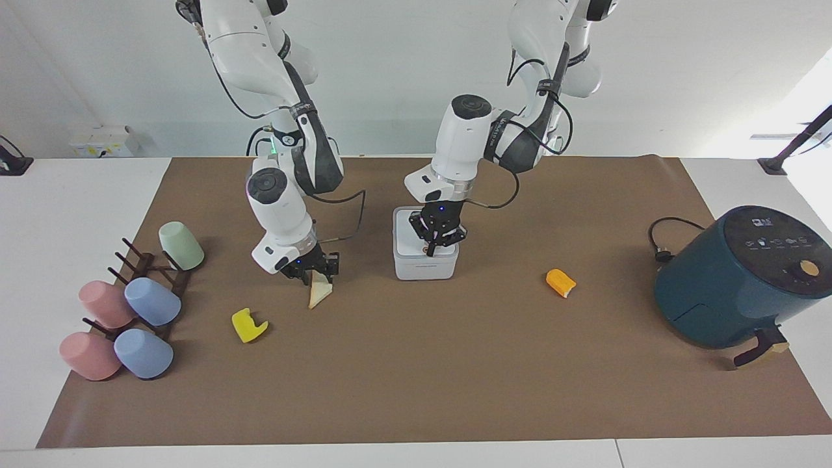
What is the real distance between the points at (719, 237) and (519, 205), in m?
0.476
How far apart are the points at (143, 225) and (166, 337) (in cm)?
36.0
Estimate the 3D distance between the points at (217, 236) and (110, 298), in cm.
27.7
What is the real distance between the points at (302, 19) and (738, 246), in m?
1.526
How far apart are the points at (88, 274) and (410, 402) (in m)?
0.845
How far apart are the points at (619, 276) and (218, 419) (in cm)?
96.8
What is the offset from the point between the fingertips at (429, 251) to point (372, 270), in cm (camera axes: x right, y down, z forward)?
-14.2, 5.4, 10.2
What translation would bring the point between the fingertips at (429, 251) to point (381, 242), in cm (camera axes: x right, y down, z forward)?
-12.4, -1.6, 15.2
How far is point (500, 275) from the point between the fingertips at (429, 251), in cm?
21.8
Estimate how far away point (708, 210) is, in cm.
114.4
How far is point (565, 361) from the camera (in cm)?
88.1
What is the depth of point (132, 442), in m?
0.773
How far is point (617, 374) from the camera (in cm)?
86.6
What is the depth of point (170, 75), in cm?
166.6
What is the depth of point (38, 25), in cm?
147.6
